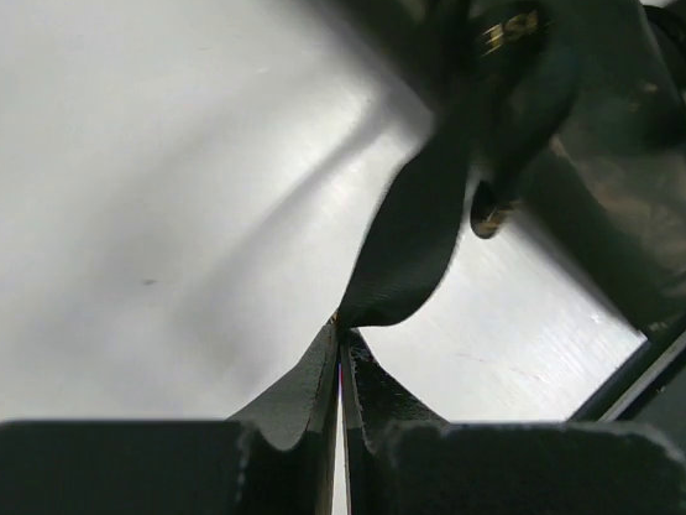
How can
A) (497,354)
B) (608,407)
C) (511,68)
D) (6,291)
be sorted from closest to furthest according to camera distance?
(511,68)
(6,291)
(497,354)
(608,407)

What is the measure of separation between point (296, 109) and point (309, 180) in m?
0.039

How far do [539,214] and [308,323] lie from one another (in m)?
0.150

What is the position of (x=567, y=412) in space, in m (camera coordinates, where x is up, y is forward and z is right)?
(-0.109, 0.335, 0.159)

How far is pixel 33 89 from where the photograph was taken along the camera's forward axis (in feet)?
0.829

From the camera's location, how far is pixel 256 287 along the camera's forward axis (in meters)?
0.286

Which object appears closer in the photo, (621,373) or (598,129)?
(598,129)

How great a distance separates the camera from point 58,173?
26.0 cm

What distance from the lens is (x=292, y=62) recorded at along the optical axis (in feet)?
0.887

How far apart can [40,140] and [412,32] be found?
0.199 m

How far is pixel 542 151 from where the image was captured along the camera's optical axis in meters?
0.251

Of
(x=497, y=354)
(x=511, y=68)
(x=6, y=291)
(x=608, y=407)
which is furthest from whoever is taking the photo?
(x=608, y=407)

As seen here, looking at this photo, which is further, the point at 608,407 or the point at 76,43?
the point at 608,407

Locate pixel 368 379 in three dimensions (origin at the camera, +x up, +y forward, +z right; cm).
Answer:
(-2.5, 9.7, 0.5)

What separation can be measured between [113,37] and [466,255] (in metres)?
0.232

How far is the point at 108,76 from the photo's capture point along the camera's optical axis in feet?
0.845

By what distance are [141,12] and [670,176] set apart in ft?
0.987

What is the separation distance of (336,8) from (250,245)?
139 mm

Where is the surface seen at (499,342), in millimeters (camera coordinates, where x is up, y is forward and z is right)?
(-56, 317, 104)

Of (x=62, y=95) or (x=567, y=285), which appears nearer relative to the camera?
(x=62, y=95)

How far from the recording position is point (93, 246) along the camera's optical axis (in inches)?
10.56

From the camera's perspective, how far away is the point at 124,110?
0.856 feet

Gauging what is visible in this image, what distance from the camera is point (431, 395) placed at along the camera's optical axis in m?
0.315
